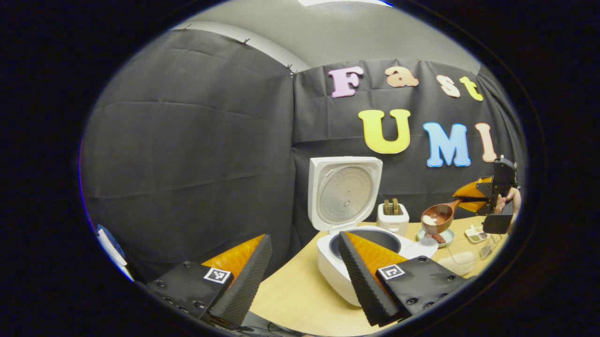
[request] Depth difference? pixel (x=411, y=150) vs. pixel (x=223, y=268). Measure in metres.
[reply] 0.667 m.
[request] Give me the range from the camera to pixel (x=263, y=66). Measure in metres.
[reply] 0.896 m.
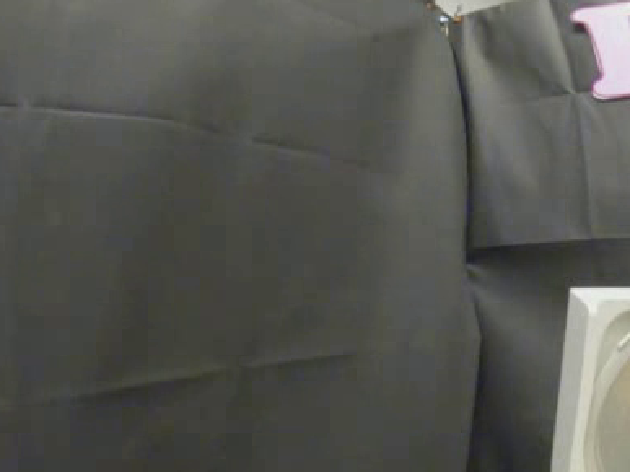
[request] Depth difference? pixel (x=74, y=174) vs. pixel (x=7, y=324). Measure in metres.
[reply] 0.100 m.
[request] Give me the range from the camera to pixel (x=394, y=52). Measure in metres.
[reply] 1.226 m.
